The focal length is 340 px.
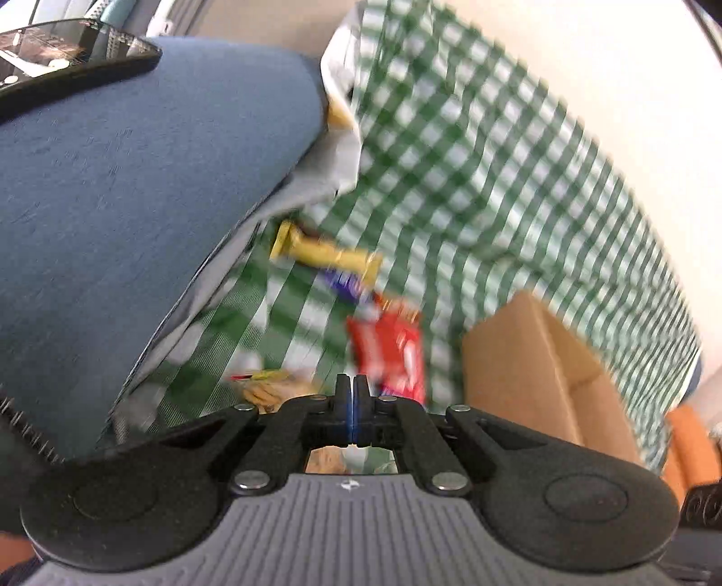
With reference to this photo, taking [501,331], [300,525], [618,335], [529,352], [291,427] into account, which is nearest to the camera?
[300,525]

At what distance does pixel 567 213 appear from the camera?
0.611m

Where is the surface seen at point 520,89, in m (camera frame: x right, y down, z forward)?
(0.335, -0.422, 0.507)

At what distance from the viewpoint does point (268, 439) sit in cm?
7.5

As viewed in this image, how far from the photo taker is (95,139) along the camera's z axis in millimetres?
89

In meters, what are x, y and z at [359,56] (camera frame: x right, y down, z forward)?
(0.012, -0.380, 0.421)

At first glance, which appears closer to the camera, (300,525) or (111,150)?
(300,525)

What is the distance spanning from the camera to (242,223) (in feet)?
1.114

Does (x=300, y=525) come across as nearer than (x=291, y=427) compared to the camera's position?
Yes

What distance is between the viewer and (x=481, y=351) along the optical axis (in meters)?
0.428

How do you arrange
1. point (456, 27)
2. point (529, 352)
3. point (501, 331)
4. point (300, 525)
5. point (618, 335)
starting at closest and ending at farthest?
point (300, 525) < point (529, 352) < point (501, 331) < point (456, 27) < point (618, 335)

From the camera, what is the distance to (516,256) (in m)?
0.629

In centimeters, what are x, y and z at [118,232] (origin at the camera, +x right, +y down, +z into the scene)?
(-9.2, -2.7, 10.7)

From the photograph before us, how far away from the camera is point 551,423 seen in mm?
264

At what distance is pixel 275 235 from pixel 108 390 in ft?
0.860

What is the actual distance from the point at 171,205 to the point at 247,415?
0.356 feet

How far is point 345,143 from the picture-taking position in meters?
0.437

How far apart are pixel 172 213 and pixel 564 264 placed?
29.61 inches

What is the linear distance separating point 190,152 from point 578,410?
26.22 inches

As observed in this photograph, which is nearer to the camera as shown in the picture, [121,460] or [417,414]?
[121,460]

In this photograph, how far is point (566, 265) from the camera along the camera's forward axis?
2.101 ft

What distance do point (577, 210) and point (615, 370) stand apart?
537mm

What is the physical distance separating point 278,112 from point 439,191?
15.38 inches
